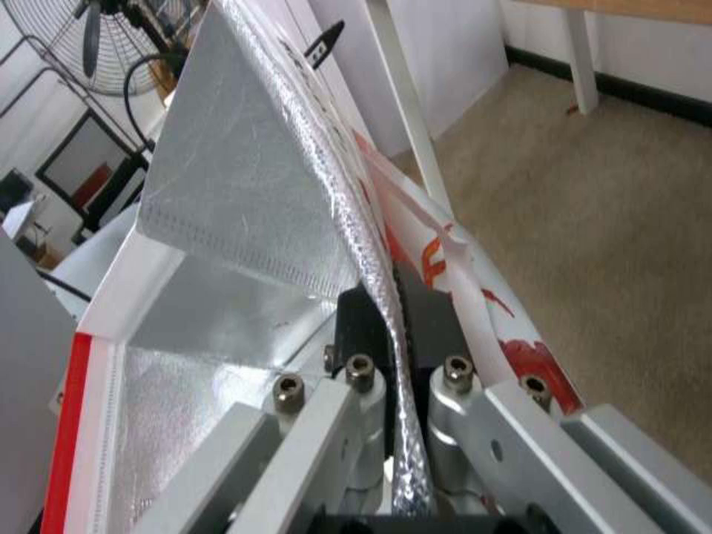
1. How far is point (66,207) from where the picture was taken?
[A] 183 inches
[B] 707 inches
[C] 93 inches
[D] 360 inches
C
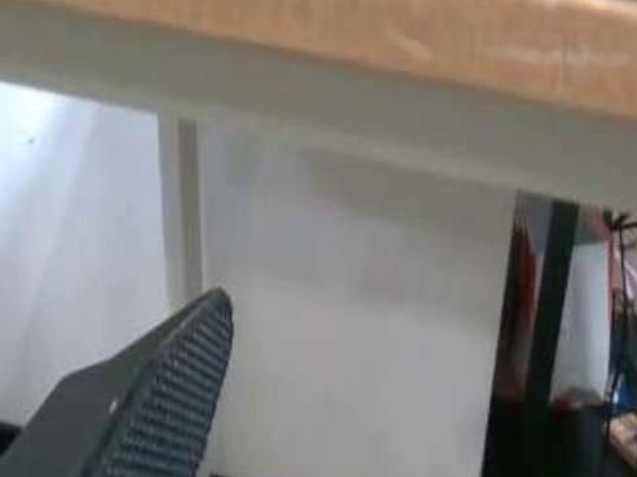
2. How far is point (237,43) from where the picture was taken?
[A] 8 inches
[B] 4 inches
A
